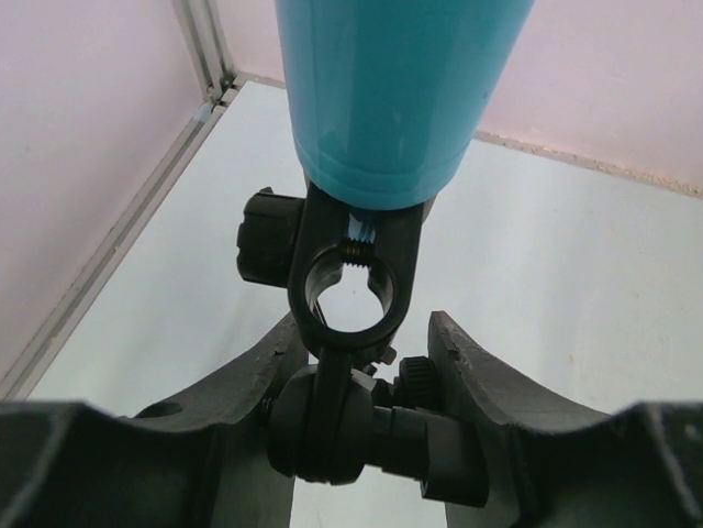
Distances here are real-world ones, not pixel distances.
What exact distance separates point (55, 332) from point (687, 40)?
1.873 ft

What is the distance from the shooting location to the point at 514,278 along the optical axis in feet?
1.331

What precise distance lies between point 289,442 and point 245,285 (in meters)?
0.325

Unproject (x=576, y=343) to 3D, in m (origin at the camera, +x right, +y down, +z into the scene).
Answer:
(0.183, 0.065, 0.375)

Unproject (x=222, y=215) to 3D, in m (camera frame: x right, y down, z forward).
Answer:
(-0.118, -0.045, 0.441)

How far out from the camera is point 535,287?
40.1 centimetres

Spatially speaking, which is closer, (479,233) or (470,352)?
(470,352)

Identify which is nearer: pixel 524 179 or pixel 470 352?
pixel 470 352

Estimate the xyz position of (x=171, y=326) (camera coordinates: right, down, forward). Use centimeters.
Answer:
(-14.3, 5.0, 38.5)

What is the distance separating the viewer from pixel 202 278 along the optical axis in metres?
0.406

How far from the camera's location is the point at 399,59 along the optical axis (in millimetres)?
68

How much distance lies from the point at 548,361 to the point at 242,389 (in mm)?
336

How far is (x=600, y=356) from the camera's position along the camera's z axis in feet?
1.210

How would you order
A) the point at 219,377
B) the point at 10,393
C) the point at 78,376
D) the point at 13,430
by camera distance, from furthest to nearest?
the point at 10,393
the point at 78,376
the point at 219,377
the point at 13,430

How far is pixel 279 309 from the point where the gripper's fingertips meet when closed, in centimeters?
25.2

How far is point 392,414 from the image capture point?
9.0cm

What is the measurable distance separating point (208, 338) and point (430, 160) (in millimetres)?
329

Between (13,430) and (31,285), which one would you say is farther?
(31,285)

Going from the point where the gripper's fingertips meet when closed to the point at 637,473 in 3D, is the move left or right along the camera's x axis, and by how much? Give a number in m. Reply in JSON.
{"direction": "right", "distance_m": 0.018}

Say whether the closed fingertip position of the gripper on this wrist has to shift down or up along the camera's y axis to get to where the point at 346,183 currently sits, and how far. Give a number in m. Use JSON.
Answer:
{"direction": "up", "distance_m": 0.035}

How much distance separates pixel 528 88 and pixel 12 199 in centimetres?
45.3

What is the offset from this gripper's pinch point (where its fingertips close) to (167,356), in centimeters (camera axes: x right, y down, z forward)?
(-14.8, 5.3, 22.3)

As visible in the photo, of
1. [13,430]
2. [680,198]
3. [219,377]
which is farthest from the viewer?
[680,198]

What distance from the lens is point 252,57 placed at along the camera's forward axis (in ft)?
1.755

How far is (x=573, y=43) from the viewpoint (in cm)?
39.7

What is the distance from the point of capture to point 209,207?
44.5 centimetres

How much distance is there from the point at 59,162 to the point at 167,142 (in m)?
0.142
